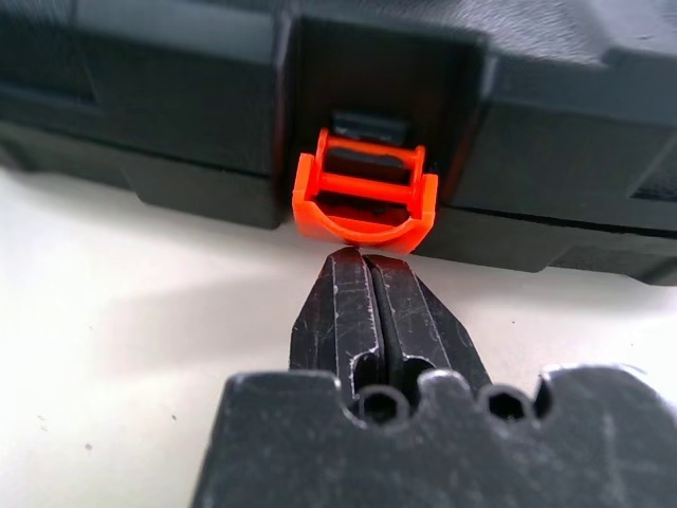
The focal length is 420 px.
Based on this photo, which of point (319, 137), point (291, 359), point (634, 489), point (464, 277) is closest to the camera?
point (634, 489)

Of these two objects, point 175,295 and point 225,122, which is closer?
point 225,122

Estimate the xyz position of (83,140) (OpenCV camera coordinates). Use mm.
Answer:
(-58, -26, 96)

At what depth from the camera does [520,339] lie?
0.351ft

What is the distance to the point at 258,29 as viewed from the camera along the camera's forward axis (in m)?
0.074

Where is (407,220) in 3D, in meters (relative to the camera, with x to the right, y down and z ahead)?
(0.015, -0.006, 0.086)

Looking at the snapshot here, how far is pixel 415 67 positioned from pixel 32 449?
4.30 inches

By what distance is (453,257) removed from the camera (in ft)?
0.378

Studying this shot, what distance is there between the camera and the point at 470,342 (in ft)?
0.218

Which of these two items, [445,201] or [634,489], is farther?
[445,201]

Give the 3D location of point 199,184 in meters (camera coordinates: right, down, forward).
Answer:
(-0.033, -0.017, 0.103)

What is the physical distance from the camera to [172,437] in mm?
89

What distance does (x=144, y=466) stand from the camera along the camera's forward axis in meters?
0.086

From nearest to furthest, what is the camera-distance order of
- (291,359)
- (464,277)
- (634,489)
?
(634,489) → (291,359) → (464,277)

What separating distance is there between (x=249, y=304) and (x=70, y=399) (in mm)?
44

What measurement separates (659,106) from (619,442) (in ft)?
0.208

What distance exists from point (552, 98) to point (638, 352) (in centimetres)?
7.6

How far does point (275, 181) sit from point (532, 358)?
0.077 metres

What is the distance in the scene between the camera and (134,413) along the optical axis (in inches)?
3.58

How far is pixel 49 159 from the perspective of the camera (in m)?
0.111

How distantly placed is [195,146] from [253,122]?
1.6 cm

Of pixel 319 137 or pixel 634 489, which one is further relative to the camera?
pixel 319 137

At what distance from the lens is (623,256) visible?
10.9cm
